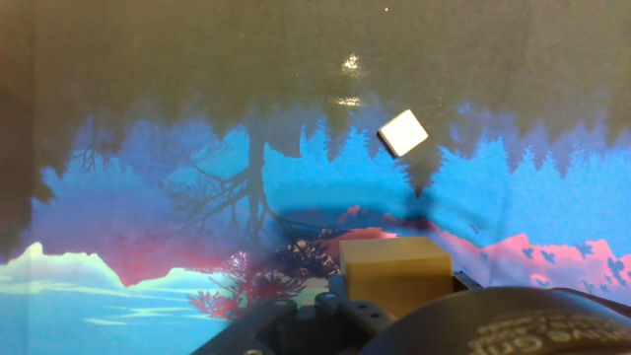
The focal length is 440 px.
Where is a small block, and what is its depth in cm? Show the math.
Position in the image: (404, 134)
Edges: (387, 145), (418, 122)
Apparent size = √((418 − 387)² + (145 − 122)²) = 39 px
True size ≈ 3.3 cm
Depth = focal length × true size ÷ apparent size = 440 × 3.3 ÷ 39 = 37.2 cm
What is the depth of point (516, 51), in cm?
41.1
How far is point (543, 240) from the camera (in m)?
0.43
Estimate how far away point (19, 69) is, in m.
0.42
